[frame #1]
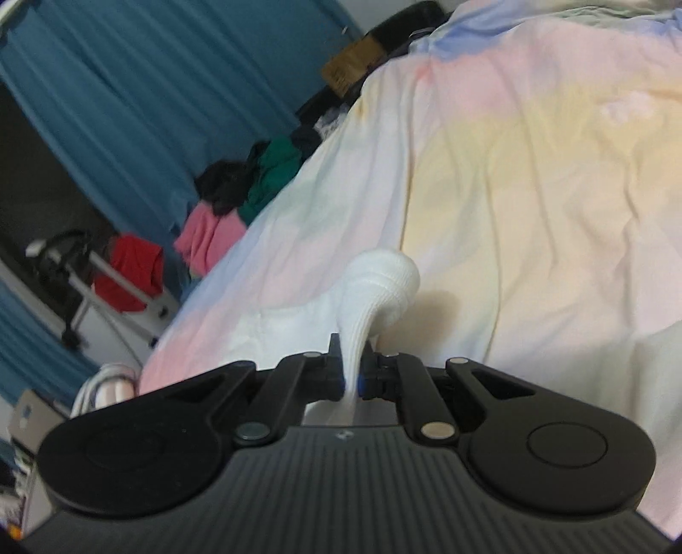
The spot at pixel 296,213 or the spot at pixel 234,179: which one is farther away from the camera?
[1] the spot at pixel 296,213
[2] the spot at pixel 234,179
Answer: 2
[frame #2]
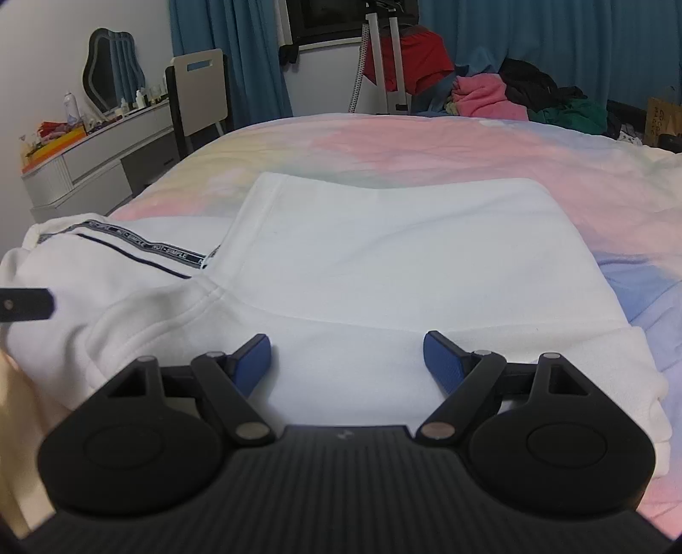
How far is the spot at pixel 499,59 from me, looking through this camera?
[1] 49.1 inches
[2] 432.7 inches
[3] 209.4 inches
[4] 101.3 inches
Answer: 1
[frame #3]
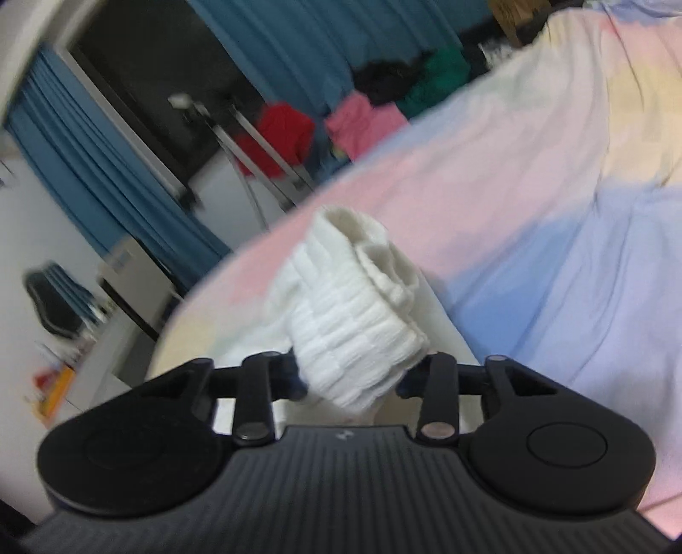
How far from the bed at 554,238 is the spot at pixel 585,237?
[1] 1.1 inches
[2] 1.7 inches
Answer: 1
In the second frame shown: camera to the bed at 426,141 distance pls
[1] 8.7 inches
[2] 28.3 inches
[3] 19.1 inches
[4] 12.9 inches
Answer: 3
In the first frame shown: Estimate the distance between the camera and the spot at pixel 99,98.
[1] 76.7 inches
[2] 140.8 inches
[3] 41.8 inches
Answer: 3
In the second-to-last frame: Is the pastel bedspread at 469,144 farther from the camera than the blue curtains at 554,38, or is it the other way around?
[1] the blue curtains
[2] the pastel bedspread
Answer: 1
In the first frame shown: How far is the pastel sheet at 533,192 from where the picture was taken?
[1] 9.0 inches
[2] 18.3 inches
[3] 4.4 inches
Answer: 1
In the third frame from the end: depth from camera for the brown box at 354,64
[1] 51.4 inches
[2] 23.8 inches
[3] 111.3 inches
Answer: 1
